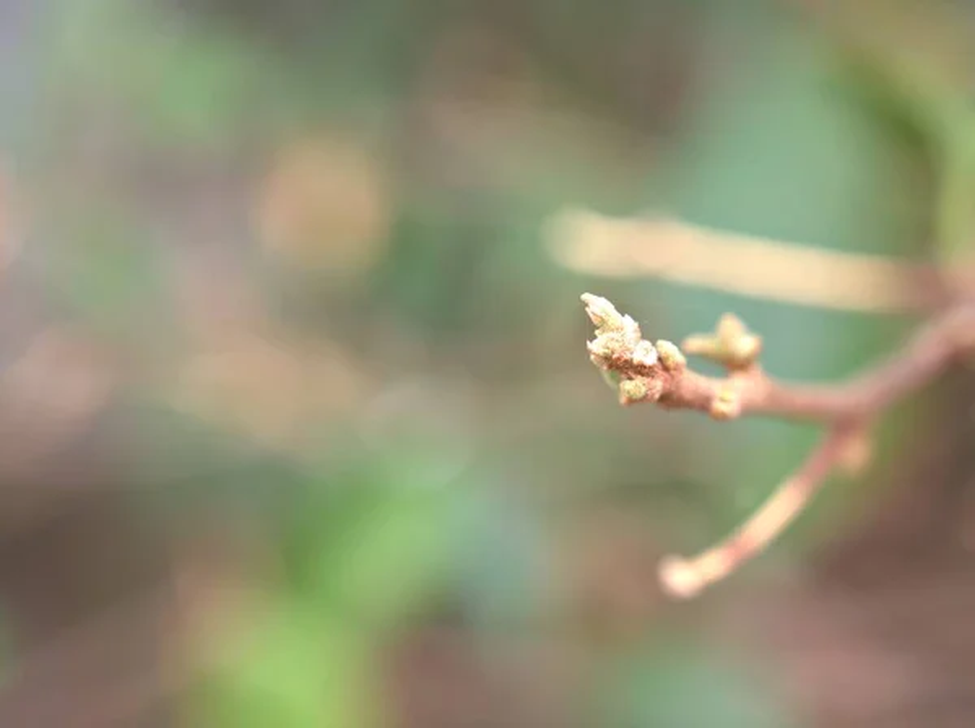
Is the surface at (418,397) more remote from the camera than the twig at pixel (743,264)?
yes
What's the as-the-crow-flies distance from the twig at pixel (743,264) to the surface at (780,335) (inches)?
I get 0.5in.
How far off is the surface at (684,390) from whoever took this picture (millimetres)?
I'd estimate 85mm.
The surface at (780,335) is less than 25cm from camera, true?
yes
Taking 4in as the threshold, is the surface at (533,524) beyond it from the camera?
yes
